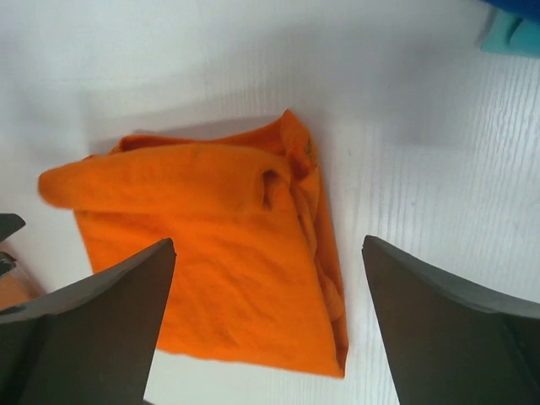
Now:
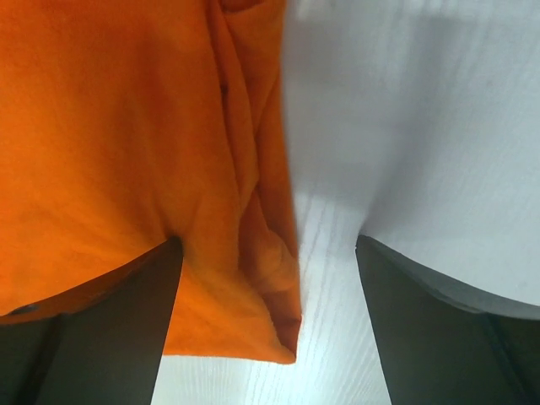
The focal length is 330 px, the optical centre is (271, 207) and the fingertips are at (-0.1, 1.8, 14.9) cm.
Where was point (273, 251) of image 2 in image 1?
[328, 286]
